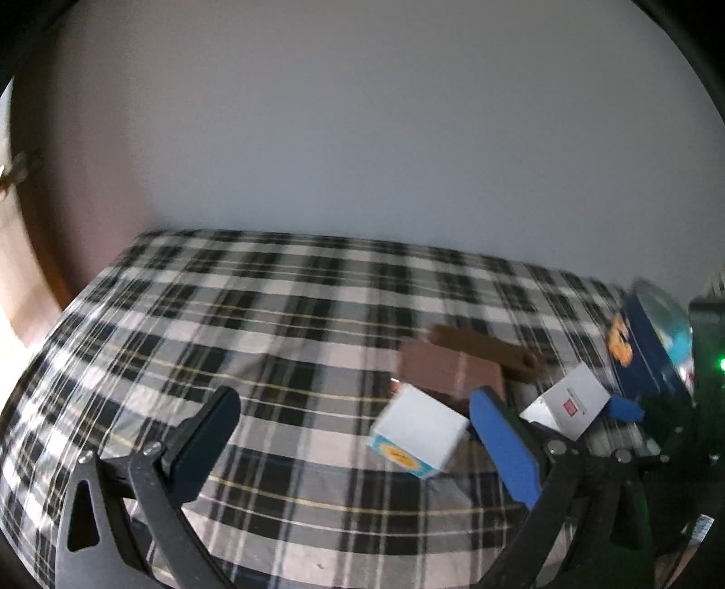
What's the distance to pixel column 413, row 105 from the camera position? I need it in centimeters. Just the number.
22.9
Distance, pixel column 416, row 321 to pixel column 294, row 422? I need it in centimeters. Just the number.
12.9
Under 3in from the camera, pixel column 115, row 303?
no
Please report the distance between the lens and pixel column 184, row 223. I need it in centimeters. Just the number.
33.4
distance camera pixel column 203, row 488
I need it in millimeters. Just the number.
113
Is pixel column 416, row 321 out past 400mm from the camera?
no
